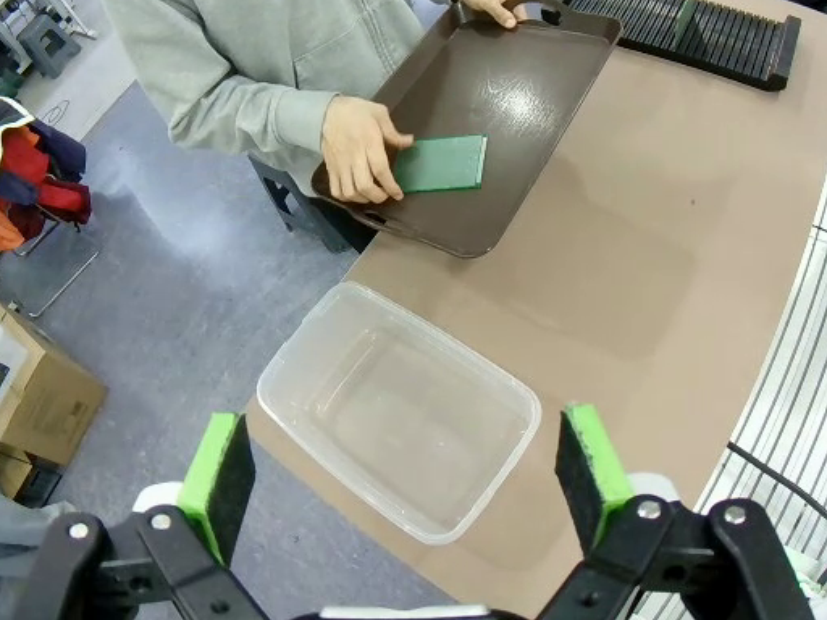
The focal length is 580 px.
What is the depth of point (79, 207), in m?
2.303
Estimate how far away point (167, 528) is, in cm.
9.6
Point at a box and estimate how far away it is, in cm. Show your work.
Position in the image: (404, 412)
Edge pixels: (341, 485), (448, 336)
Apparent size = sqrt((448 - 341)^2 + (485 - 336)^2) = 183 px
Physical size ≈ 21.7 cm
Depth = focal length * physical size / apparent size = 580 * 21.7 / 183 = 68.8 cm
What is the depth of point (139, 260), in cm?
235.0
